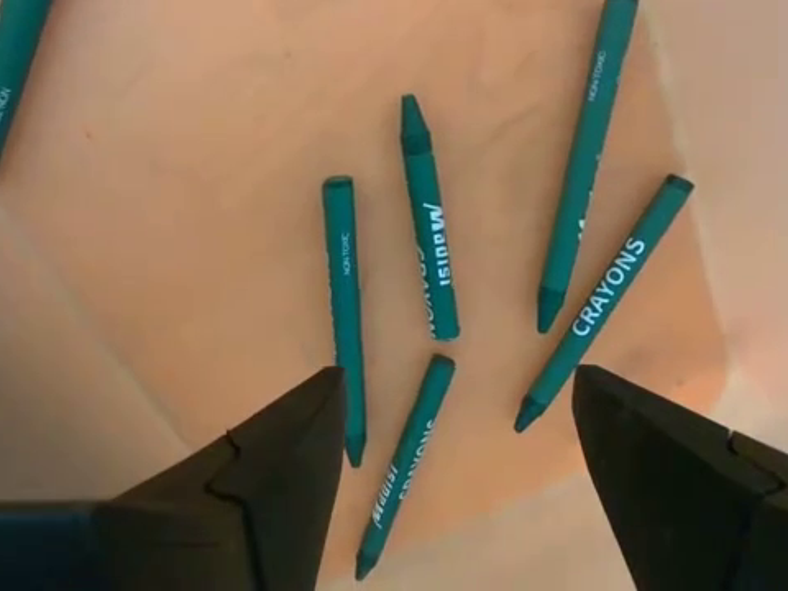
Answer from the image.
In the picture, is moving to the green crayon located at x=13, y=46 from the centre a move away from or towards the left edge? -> towards
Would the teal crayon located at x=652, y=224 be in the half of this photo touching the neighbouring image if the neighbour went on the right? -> yes
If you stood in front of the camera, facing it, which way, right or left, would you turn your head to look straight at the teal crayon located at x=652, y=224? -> left
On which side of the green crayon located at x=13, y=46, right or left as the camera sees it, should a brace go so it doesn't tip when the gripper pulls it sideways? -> right
